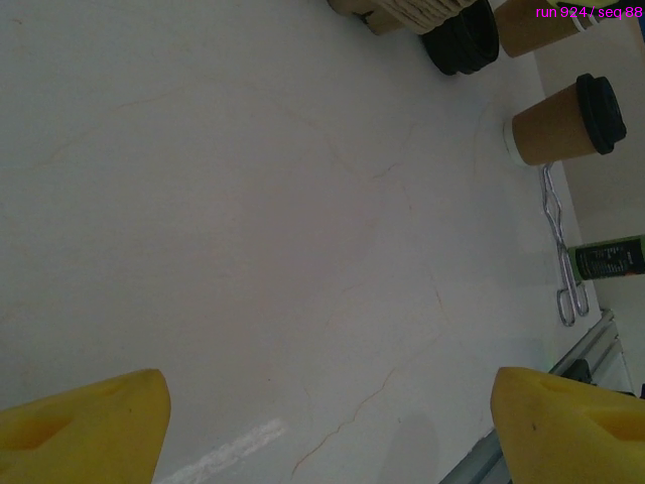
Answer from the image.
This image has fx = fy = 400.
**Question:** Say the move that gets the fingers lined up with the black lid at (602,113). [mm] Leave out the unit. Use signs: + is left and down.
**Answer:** (-275, -17)

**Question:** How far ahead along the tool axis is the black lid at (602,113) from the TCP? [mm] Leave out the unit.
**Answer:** 342

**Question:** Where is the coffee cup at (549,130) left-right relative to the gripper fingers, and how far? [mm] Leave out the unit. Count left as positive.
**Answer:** -245

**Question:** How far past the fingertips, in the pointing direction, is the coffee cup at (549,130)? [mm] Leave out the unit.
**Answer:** 374

